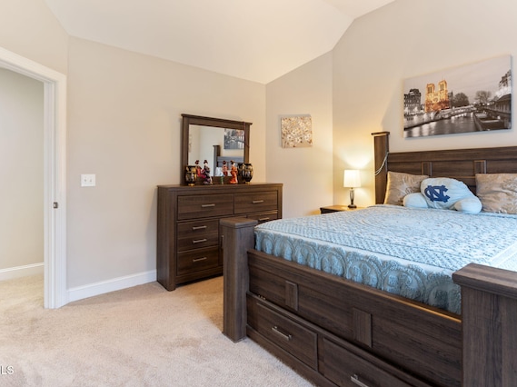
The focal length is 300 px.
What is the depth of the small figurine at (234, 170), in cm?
382.9
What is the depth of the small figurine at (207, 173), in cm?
359.6
